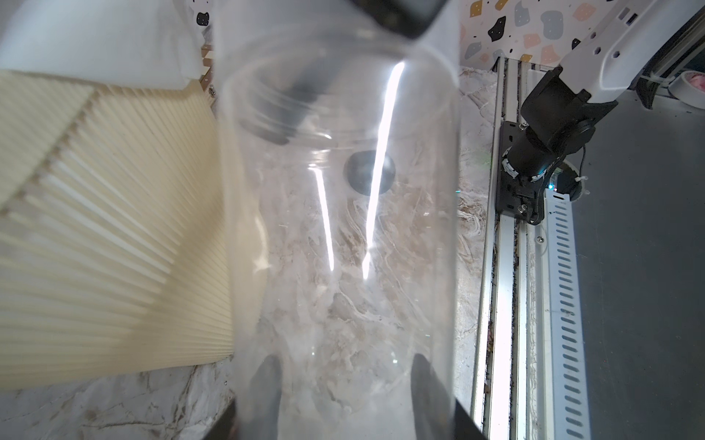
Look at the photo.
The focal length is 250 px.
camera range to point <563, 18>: 50 cm.
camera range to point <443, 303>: 34 cm.
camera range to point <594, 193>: 43 cm.
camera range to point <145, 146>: 10 cm.
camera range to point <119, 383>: 29 cm.
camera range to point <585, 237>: 39 cm.
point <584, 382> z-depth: 30 cm.
